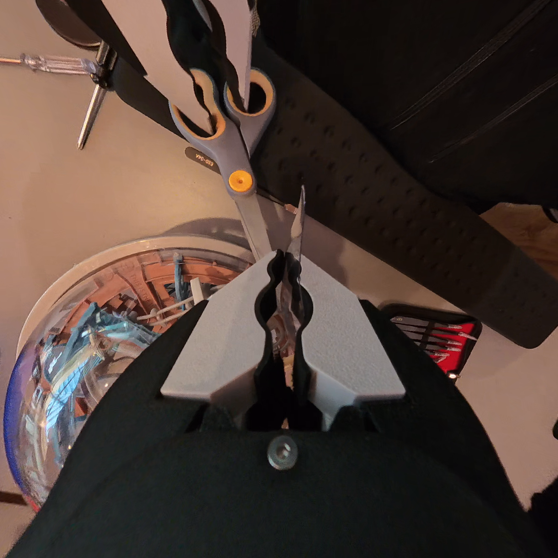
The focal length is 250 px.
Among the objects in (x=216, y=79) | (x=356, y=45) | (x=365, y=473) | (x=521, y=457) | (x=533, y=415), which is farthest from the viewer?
(x=521, y=457)

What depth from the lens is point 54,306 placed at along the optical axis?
157 mm

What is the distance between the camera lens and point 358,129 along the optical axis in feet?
0.775

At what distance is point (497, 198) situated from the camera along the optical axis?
0.743 feet

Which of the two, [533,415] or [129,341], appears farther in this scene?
[533,415]

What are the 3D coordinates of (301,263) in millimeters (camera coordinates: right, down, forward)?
(11, -7, 117)

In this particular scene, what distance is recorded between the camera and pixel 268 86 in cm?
19.5

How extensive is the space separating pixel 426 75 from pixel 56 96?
29.0cm

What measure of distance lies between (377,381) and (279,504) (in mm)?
36

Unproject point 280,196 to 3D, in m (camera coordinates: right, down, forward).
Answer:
(0.002, -0.082, 0.251)

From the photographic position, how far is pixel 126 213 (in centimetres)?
25.3

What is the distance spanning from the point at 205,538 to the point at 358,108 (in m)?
0.276

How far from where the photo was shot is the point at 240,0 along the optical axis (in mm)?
138

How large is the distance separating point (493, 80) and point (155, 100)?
9.64 inches

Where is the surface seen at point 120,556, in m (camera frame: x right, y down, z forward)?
(-0.024, 0.041, 0.039)

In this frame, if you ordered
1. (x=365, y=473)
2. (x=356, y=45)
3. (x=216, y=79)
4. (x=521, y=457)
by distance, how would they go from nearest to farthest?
1. (x=365, y=473)
2. (x=356, y=45)
3. (x=216, y=79)
4. (x=521, y=457)

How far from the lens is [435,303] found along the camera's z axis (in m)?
0.338

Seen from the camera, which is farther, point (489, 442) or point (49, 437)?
point (49, 437)

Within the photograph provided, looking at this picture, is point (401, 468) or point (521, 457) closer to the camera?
point (401, 468)

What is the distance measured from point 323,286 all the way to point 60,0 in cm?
29.6

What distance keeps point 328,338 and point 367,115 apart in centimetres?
22.4

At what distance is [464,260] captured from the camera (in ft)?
0.980

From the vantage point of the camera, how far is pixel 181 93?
0.161 m
